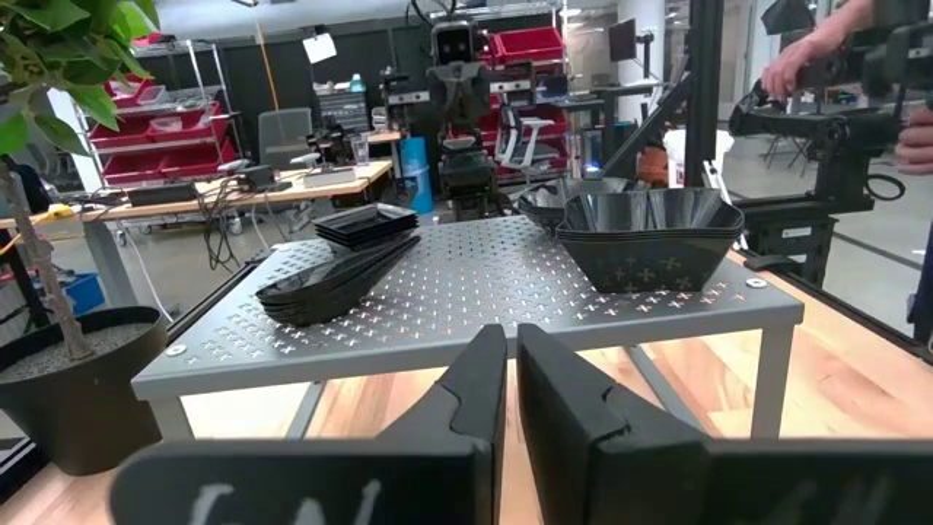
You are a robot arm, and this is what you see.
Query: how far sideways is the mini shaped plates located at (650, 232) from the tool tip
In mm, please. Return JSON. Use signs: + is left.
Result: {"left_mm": -75}
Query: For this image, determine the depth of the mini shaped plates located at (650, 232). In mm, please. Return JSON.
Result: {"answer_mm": 224}
